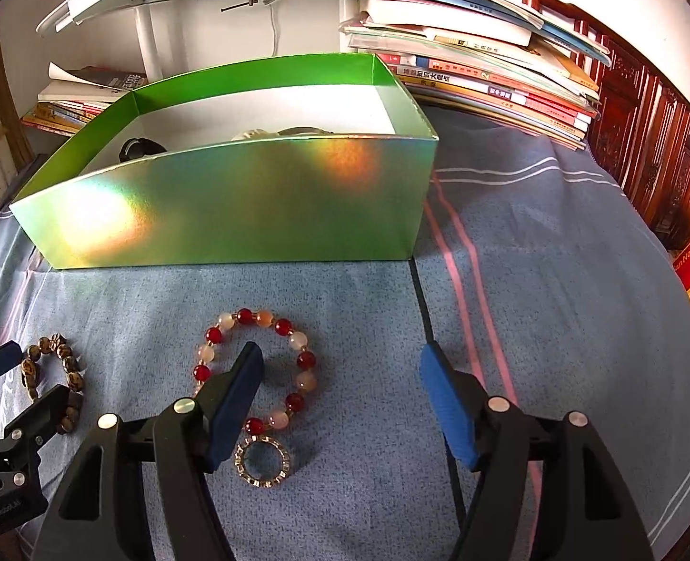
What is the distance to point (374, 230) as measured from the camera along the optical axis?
0.14m

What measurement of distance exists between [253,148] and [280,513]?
140 mm

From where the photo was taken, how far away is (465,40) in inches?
7.59

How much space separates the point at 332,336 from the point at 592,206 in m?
0.27

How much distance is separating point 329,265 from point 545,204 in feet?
0.56

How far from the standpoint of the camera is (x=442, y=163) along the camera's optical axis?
0.21m

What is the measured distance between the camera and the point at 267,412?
0.11m

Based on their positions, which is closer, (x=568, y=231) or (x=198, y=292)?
(x=198, y=292)

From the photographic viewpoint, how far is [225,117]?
0.844 ft

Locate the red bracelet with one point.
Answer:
(257,368)

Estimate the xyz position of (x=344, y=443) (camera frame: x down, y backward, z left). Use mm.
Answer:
(64, -103, 0)

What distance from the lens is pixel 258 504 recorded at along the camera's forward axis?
8.5 cm

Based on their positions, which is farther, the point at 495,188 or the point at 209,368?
the point at 495,188

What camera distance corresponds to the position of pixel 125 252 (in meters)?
0.14

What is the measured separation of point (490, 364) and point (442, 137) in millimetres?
208

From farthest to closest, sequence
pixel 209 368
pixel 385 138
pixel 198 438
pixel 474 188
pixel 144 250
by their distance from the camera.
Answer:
pixel 474 188, pixel 144 250, pixel 209 368, pixel 385 138, pixel 198 438

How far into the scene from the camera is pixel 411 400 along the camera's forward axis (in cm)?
11.3

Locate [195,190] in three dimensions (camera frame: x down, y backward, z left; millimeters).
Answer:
(-39, -112, 65)
